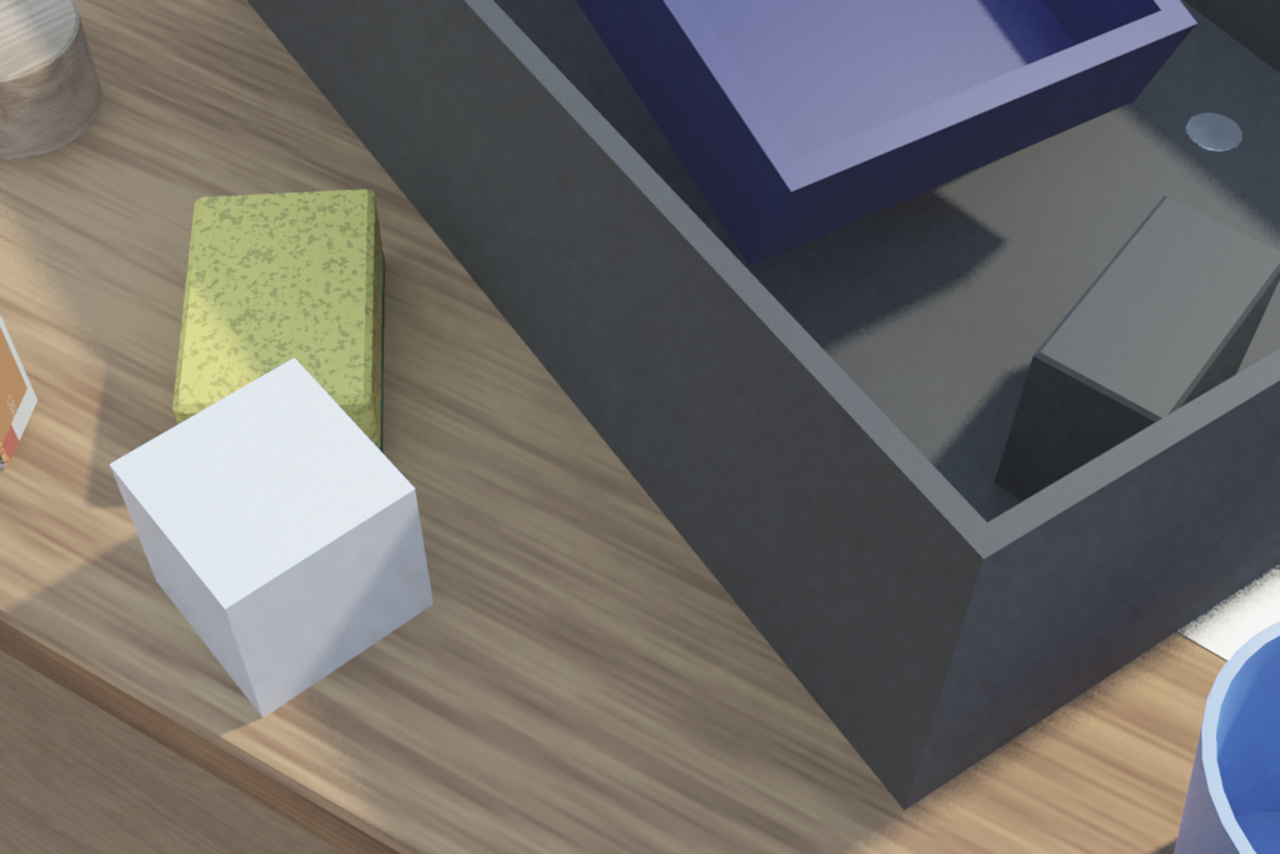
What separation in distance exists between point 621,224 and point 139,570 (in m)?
0.17

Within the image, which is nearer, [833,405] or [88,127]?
[833,405]

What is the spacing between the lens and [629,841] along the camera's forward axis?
438 mm

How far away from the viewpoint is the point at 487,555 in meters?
0.49

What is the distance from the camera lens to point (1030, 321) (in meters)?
0.54

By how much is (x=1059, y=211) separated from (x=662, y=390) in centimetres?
18.8

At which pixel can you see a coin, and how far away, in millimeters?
[1213, 133], 593 millimeters

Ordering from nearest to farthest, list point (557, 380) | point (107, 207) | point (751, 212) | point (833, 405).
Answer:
point (833, 405) → point (751, 212) → point (557, 380) → point (107, 207)

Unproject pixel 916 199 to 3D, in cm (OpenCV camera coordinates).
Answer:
(9.3, -7.7, 57.5)

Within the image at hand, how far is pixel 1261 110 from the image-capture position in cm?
60.4

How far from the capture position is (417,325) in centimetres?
54.3

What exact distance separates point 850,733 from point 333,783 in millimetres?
137

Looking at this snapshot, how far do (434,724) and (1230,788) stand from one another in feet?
0.68

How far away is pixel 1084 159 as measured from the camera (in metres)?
0.59

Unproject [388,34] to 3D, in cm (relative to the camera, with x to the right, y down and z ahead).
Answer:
(-7.6, -11.9, 51.8)

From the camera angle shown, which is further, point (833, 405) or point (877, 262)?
point (877, 262)

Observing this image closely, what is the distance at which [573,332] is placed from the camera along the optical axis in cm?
49.6

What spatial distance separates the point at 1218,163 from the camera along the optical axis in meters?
0.59
